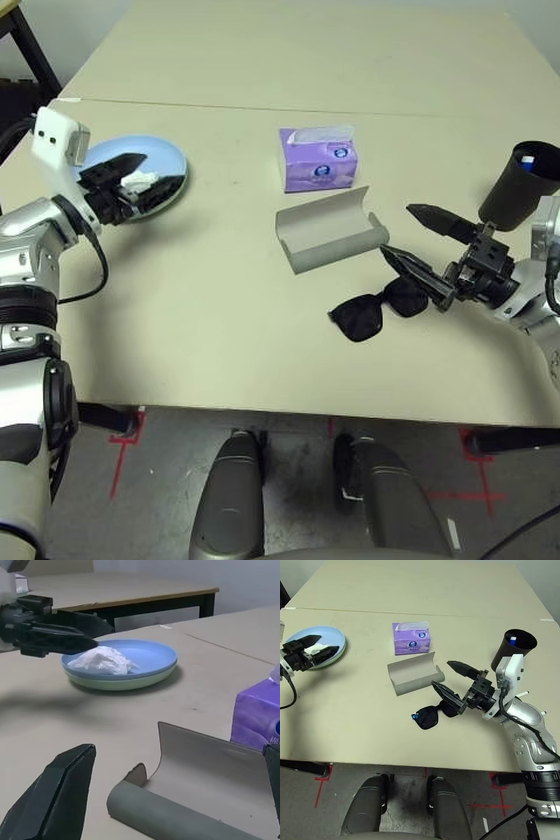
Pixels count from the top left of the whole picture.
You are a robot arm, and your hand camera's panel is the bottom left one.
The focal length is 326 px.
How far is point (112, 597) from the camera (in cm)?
132.1
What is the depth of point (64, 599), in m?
1.28
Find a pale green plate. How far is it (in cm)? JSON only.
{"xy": [135, 681], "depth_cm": 47.0}
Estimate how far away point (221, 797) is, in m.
0.29
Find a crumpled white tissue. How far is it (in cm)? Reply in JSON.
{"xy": [103, 658], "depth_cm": 50.1}
